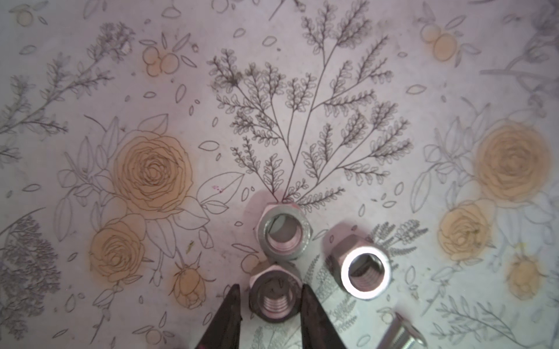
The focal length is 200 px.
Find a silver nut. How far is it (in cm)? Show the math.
Position in the image: (362, 272)
Edges: (344, 289), (376, 247)
Span in the image = sqrt((376 - 344)^2 + (289 - 247)^2) = 53 px
Real span: about 2.3 cm
Depth = focal length * real span / span in the image = 200 * 2.3 / 53 = 8.7 cm
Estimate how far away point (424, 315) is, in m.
0.10
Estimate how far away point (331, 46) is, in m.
0.09
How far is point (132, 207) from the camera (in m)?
0.09
